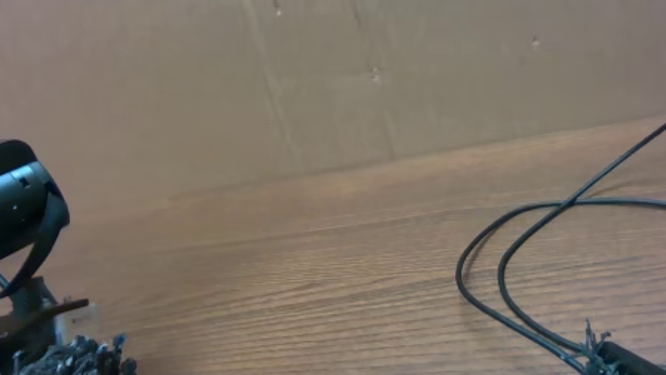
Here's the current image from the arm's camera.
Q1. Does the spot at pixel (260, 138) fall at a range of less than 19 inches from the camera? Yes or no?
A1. no

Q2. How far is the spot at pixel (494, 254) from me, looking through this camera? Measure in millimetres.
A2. 399

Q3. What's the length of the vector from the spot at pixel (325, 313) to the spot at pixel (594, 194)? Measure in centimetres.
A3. 26.4

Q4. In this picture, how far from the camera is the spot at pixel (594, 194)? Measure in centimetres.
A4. 42.7

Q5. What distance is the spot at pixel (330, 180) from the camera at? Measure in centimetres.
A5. 64.7

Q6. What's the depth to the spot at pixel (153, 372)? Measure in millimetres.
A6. 407

